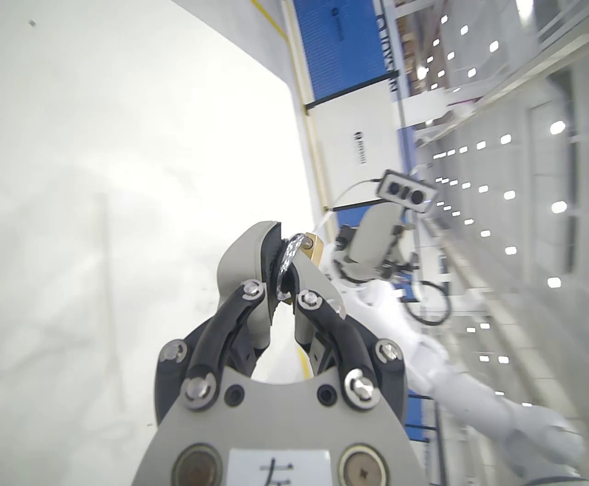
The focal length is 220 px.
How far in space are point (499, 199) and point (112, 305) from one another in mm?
7098

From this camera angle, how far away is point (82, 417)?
15.4 cm

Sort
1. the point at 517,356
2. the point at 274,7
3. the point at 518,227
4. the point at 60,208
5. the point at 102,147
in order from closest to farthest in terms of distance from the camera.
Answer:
1. the point at 60,208
2. the point at 102,147
3. the point at 274,7
4. the point at 517,356
5. the point at 518,227

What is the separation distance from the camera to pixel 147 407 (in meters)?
0.203

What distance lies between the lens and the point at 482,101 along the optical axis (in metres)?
4.967

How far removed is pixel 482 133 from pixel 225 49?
7.554m

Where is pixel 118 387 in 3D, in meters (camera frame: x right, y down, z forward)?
(-0.147, 0.126, 0.181)

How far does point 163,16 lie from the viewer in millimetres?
238

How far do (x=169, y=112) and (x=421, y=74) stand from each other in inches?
278.21

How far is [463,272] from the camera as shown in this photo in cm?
506.2

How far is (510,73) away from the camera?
14.447ft

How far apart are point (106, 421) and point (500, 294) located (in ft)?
22.189

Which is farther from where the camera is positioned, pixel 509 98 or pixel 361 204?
pixel 509 98

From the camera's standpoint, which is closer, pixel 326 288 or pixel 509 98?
pixel 326 288

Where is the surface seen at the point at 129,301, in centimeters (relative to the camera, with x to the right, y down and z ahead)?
(-14.4, 5.3, 19.6)

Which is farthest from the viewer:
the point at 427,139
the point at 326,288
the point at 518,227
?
the point at 427,139

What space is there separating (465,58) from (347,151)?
192.60 inches

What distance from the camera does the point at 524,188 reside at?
166.19 inches

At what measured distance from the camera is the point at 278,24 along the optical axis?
212.9cm

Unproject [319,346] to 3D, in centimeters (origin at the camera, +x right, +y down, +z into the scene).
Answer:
(1.2, 3.9, 8.2)

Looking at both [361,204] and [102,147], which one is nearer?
[102,147]

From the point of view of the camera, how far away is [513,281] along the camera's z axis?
4.593 meters

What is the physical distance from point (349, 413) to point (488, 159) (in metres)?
7.461
